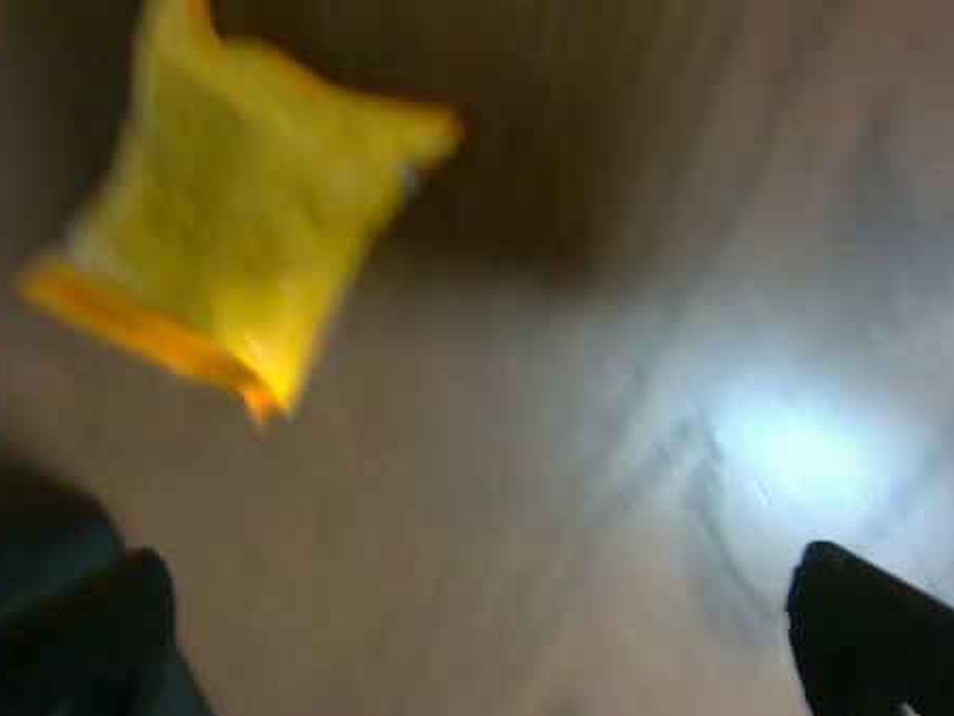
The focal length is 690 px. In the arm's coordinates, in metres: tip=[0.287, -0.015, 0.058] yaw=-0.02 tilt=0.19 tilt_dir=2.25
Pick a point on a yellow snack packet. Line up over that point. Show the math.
Yellow snack packet: pixel (253, 190)
Spot straight below the gripper: (515, 410)
Offset right in the image ≈ -0.047 m
Offset up in the image ≈ 0.052 m
Image right, in the arm's axes = (cos(yaw), sin(yaw)) = (cos(-0.02), sin(-0.02)) = (1.000, -0.020)
Image up, in the arm's axes = (-sin(yaw), cos(yaw)) = (0.020, 1.000)
Move = offset right × image right + offset up × image up = -0.047 × (1.000, -0.020) + 0.052 × (0.020, 1.000) = (-0.046, 0.053) m
New position = tip + move = (0.287, -0.015) + (-0.046, 0.053) = (0.241, 0.038) m
Length of the move = √((-0.046)² + 0.053²) = 0.070 m
Lined up already (within 0.02 m)? 0.070 ≥ 0.02, so no
